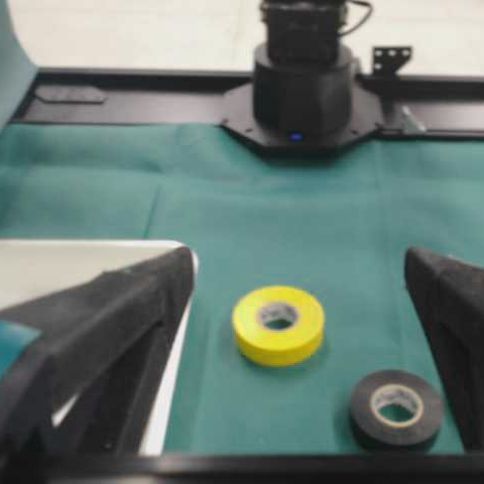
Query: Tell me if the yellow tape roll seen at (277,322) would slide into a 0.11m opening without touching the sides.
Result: Yes.
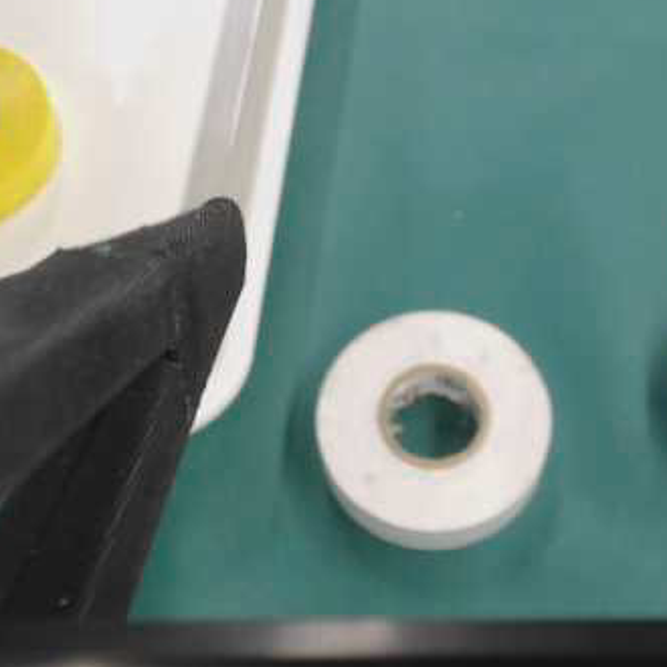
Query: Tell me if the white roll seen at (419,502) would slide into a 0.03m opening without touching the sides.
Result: No.
